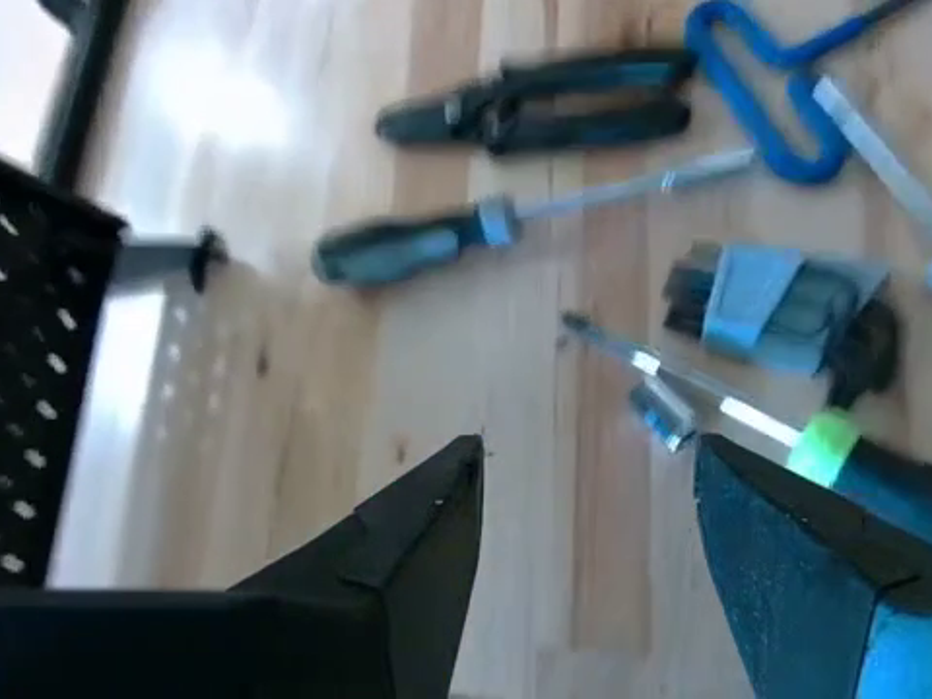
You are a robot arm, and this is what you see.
### Along the image's horizontal, which way should someone push the dark screwdriver at <478, 224> to move it toward the blue-handled hex key at <779, 88>, right or left?
Right

### Suppose the picture is shown in a mirror. Does the blue-handled hex key at <779, 88> then appear on the right?
No

### If the green-handled screwdriver at <925, 484> tows the dark screwdriver at <478, 224> behind it, which way is the pair heading in the image, right or left?
Right

### With respect to the green-handled screwdriver at <925, 484>, does a rightward slide of the gripper in the camera image move it toward it or away from it?
Toward it

### Suppose a radar at the camera lens pinged once. Would the echo off the dark screwdriver at <478, 224> arrive after the echo off the green-handled screwdriver at <925, 484>?
Yes

